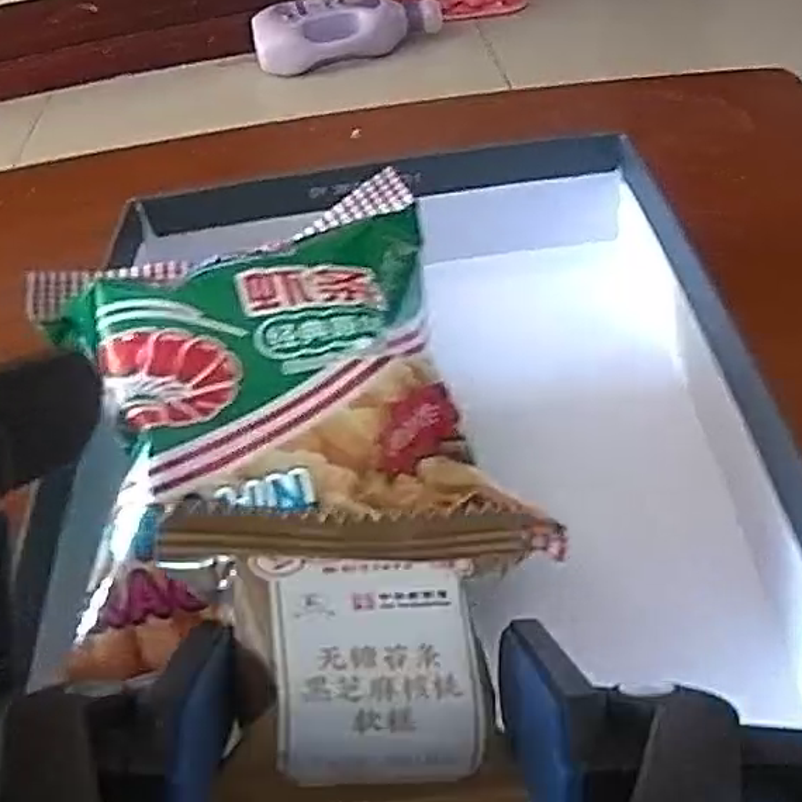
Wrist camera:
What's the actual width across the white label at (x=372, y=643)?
0.9 inches
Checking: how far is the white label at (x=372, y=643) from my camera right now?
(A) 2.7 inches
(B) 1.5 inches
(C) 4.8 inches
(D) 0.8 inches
(C)
